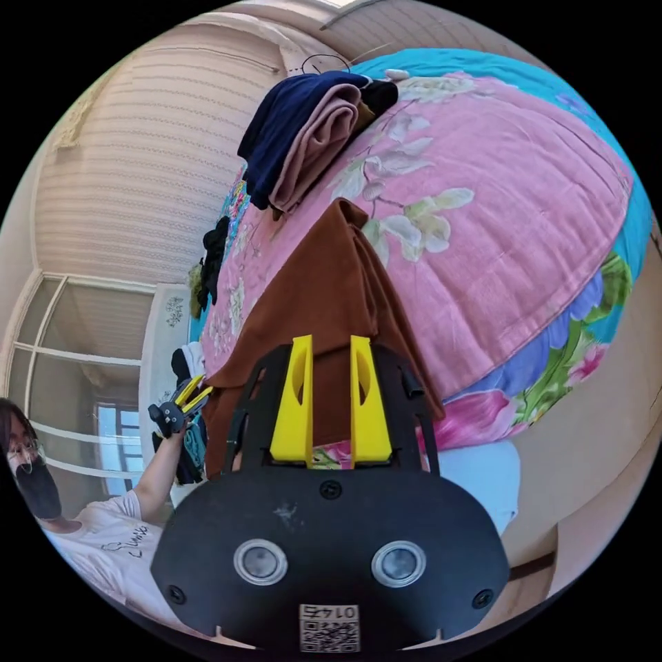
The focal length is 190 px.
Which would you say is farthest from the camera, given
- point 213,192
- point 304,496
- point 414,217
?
point 213,192

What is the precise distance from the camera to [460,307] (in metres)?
0.114

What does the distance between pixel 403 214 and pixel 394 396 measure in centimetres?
15.6

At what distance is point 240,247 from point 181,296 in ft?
5.250

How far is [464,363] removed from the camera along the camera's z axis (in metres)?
0.115

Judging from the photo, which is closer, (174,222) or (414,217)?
(414,217)

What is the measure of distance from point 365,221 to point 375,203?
0.074 ft

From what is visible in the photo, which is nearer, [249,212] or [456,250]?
[456,250]

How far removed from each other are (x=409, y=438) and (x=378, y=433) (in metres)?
0.012

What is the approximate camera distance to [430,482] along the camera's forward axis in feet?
0.142

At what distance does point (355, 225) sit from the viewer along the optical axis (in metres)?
0.183

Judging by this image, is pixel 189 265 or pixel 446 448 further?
pixel 189 265

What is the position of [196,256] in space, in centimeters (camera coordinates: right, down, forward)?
(-130.8, -78.5, 150.5)

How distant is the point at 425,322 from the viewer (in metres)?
0.134

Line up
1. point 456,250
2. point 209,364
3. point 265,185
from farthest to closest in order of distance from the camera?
1. point 209,364
2. point 265,185
3. point 456,250

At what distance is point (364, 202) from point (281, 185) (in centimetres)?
16.4

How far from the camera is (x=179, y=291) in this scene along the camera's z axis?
5.161 ft

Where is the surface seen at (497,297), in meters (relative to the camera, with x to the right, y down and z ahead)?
(0.106, -0.026, 0.094)

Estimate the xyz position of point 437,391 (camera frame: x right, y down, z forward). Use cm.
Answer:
(8.0, 4.0, 13.0)

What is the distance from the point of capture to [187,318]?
1.485 metres

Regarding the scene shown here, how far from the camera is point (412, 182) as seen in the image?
13.8 centimetres

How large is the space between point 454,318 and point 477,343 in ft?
0.075

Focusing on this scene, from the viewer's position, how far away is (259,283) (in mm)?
379
